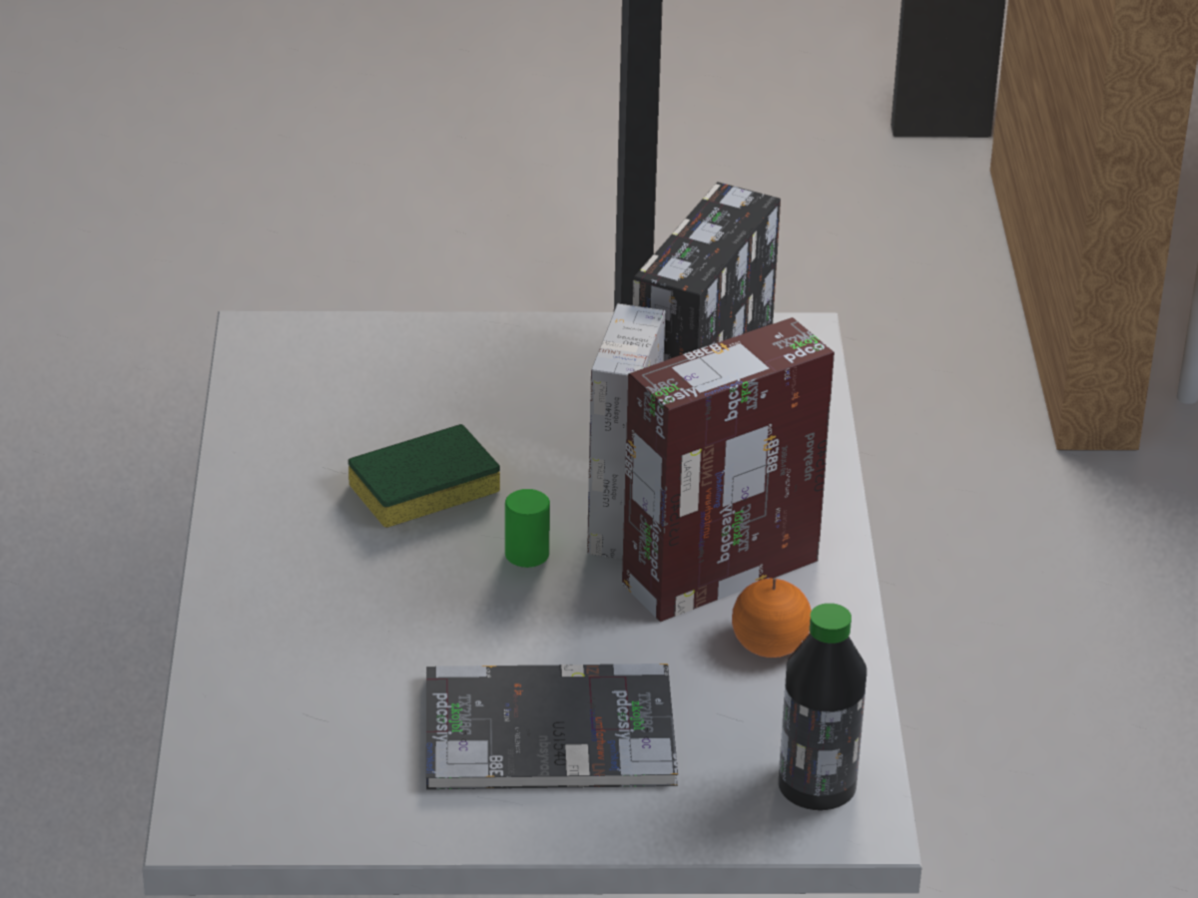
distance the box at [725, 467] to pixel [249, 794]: 1.5 feet
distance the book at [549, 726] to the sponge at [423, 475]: 1.0 feet
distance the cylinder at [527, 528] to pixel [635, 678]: 0.6 feet
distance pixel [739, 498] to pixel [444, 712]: 1.0 feet
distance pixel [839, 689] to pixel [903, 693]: 4.7 feet
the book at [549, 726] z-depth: 7.8 feet
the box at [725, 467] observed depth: 8.0 feet
